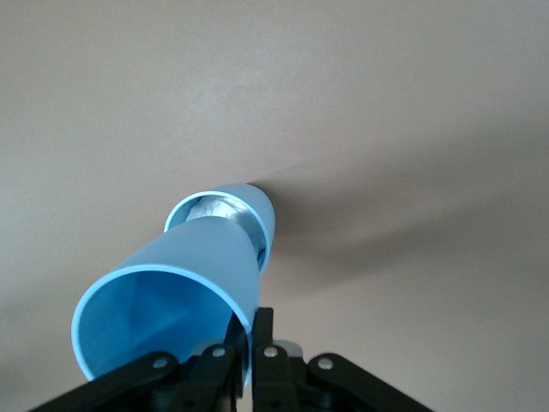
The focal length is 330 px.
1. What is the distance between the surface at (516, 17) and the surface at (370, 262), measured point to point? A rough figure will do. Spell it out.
twenty-five centimetres
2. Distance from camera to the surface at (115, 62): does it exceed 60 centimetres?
no
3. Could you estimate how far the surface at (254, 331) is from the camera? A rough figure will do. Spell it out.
thirteen centimetres
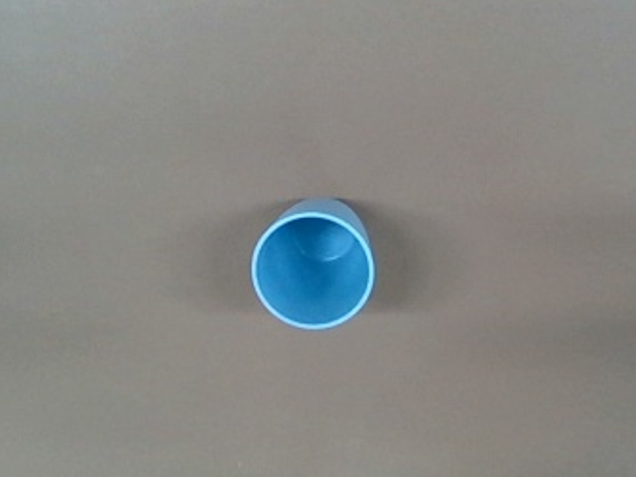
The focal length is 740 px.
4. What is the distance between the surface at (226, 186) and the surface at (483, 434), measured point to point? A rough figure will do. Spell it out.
thirty centimetres
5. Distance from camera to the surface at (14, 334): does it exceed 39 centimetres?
yes
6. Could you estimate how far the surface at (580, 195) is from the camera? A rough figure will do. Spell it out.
fifty-five centimetres
